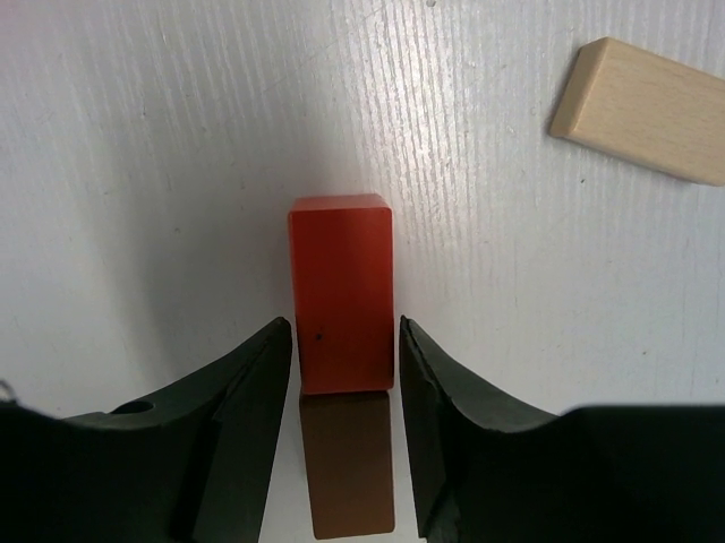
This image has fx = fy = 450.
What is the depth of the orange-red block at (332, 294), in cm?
13.3
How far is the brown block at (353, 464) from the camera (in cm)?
15.5
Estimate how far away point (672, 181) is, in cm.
15.8
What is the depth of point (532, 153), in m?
0.152
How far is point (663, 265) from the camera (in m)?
0.168
